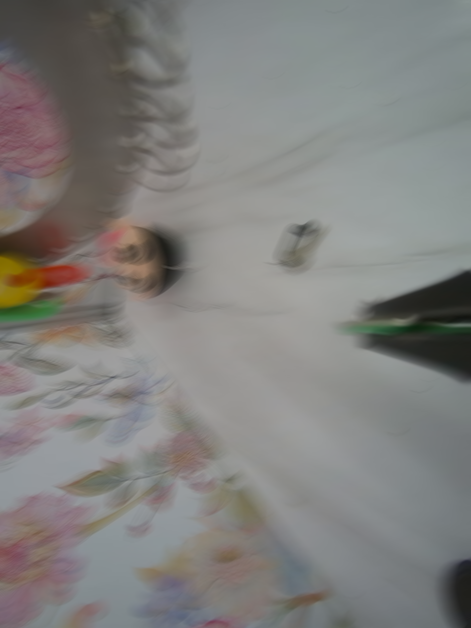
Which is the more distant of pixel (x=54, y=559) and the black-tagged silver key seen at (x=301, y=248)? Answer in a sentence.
The farther one is pixel (x=54, y=559).
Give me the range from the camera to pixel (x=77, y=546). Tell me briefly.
Looks like 14.6 inches.
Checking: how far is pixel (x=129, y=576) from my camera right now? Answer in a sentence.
I'd estimate 14.1 inches.
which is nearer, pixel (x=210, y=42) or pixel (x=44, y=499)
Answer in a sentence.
Pixel (x=210, y=42) is closer.
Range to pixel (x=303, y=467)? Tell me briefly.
Roughly 13.9 inches from the viewpoint.
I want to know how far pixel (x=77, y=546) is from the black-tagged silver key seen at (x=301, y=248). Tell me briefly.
About 20.2 inches apart.
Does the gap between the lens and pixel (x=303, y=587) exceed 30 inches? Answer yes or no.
No
